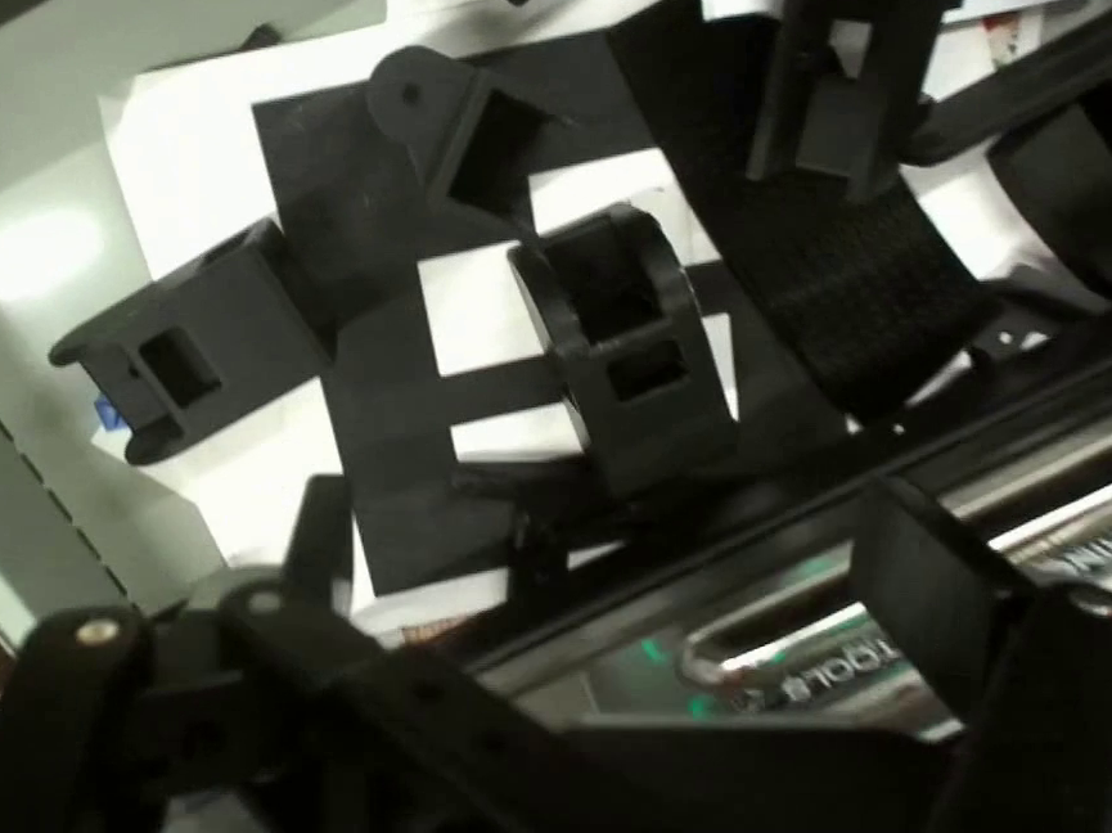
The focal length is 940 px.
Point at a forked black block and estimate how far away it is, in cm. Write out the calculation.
Position in the image: (244, 332)
Edge pixels: (110, 401), (292, 297)
Size in the image = √((292 - 110)² + (401 - 297)²) = 210 px
Physical size ≈ 6.6 cm
Depth = focal length × physical size / size in the image = 940 × 6.6 / 210 = 29.5 cm
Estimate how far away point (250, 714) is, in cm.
11.4
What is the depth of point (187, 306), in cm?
27.3
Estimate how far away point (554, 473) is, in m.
0.344
